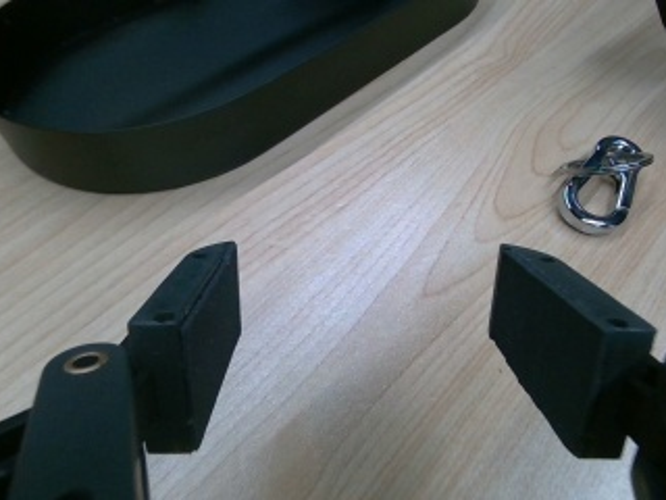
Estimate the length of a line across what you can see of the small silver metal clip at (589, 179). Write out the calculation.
True size ≈ 2.6 cm
Opposite edges: (563, 167), (631, 198)
Size in pixels = sqrt((631 - 563)^2 + (198 - 167)^2) = 75 px
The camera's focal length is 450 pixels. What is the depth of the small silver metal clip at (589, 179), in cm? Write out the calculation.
Distance = focal length * true size / size in pixels = 450 * 2.6 / 75 = 15.6 cm
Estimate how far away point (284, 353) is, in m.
0.138
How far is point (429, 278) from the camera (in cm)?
15.1
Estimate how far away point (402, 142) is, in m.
0.192
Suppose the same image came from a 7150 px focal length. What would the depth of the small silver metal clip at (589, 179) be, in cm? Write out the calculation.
Distance = focal length * true size / size in pixels = 7150 * 2.6 / 75 = 247.9 cm
